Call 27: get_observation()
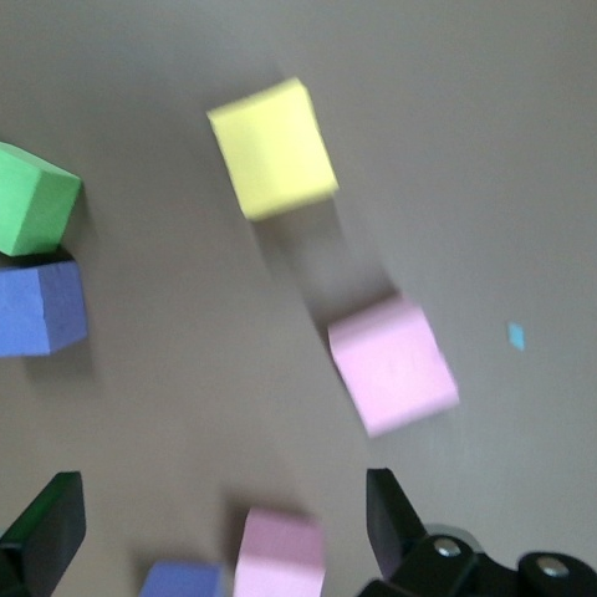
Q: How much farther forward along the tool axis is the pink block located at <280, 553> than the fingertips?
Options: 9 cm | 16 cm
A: 16 cm
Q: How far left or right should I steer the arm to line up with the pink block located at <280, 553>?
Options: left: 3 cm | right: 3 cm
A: right: 3 cm
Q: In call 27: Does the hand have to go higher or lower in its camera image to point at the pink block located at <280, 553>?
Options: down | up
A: down
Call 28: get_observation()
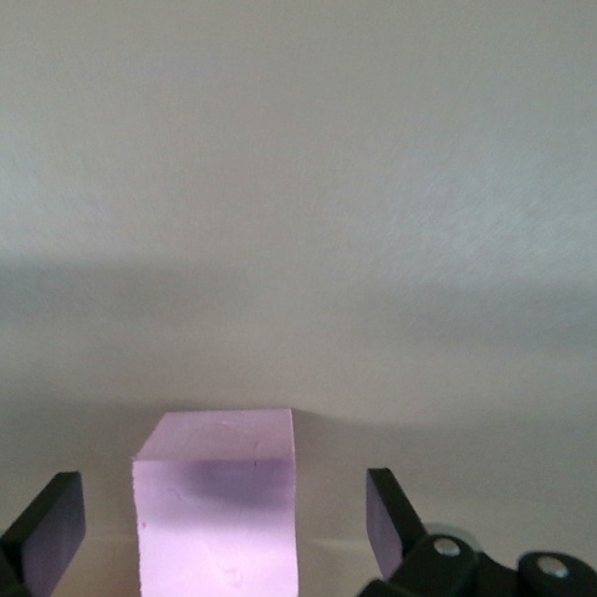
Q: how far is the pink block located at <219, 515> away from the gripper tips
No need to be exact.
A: 3 cm
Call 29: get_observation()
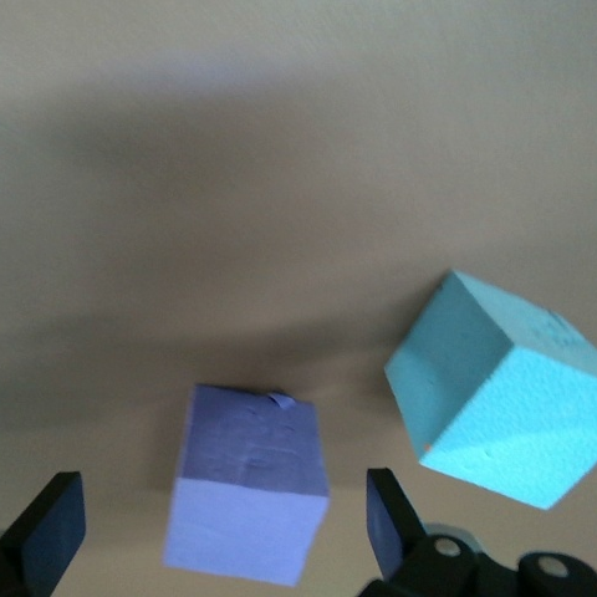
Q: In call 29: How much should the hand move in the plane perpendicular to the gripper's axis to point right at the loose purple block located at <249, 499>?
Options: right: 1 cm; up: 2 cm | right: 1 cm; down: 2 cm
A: right: 1 cm; down: 2 cm
